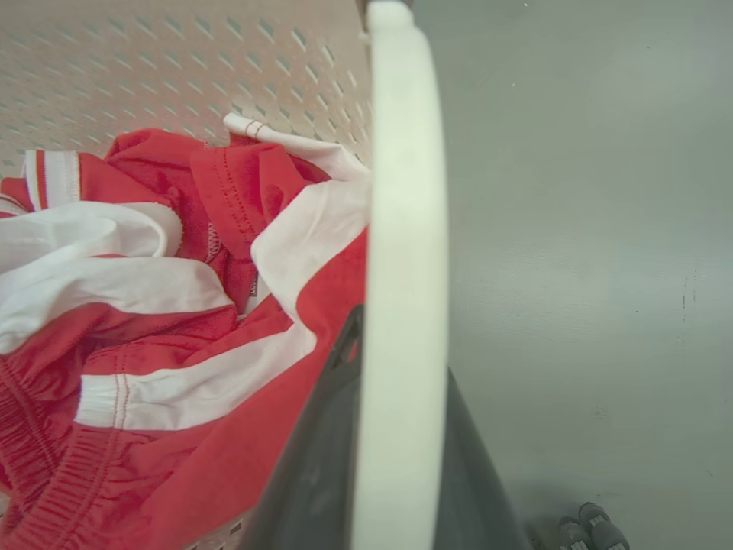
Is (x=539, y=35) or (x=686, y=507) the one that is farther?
(x=539, y=35)

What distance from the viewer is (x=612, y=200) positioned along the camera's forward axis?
1.044 ft

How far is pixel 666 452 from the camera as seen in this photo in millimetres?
273

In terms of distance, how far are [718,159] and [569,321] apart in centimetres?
18.9

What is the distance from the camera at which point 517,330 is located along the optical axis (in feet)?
1.058

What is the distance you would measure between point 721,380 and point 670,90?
10.07 inches

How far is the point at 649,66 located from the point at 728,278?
202 millimetres

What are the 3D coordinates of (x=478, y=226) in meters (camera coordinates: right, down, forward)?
(0.105, -0.045, 0.349)

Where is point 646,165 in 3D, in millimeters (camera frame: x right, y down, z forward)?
(247, -98, 315)

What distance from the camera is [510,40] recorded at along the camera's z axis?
36.4cm

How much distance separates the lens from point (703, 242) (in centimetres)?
29.0

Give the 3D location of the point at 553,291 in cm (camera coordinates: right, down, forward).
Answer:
(16.5, 1.4, 31.9)

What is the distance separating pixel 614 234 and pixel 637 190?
0.045 m

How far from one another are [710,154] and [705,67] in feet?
0.265

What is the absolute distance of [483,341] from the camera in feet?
1.081

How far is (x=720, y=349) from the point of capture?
27.2cm

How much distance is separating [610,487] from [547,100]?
350 millimetres

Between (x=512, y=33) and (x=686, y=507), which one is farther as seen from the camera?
(x=512, y=33)

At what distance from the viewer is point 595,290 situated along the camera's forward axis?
309mm

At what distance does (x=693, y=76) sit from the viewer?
1.023ft
